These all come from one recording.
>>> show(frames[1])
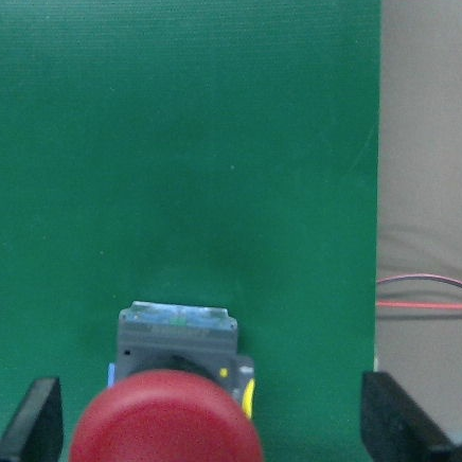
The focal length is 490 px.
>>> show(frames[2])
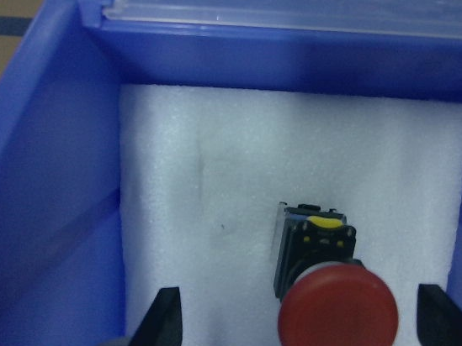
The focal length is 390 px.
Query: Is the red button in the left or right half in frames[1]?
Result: left
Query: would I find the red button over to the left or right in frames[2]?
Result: right
